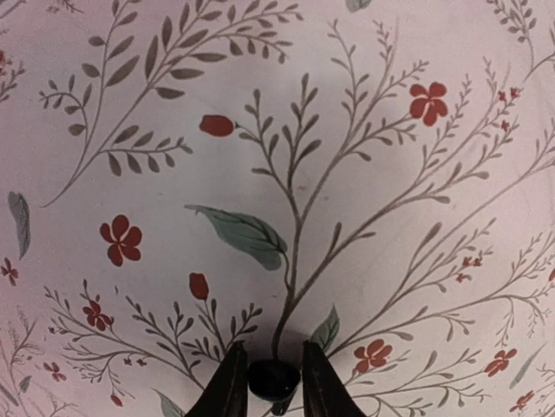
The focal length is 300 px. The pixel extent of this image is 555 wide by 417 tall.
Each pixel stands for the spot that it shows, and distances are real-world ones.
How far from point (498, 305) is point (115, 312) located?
0.15 metres

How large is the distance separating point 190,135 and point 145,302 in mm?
58

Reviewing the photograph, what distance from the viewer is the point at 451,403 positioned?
102 millimetres

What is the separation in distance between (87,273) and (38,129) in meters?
0.05

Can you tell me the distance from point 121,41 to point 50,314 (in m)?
0.11

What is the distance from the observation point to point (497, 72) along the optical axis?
0.07 metres

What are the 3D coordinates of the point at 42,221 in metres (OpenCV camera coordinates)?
(-0.085, 0.006, 0.085)

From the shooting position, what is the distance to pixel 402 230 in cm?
8.4

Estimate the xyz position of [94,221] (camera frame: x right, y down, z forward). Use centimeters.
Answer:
(-5.9, 0.6, 8.5)

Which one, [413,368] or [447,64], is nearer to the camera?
[447,64]

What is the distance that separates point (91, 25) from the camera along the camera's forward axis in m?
0.07

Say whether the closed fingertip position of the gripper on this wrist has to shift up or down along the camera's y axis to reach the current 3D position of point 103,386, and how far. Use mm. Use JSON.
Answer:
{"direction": "down", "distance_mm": 30}

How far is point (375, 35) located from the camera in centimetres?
7.3

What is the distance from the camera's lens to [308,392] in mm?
80

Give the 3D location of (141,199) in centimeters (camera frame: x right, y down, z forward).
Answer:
(-4.0, -0.2, 8.3)

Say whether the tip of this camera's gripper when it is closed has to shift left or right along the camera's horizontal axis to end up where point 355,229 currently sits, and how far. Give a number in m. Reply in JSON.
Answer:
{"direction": "right", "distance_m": 0.023}

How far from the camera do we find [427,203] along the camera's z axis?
83mm

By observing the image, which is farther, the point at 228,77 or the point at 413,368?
the point at 413,368

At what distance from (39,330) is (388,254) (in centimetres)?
14.8

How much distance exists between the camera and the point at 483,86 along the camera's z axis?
0.244 ft

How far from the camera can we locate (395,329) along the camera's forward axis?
9.2 cm

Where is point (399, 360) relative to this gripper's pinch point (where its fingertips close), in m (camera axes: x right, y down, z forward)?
(0.047, 0.007, 0.001)

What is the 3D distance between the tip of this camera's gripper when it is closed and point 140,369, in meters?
0.06

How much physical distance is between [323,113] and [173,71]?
44 mm
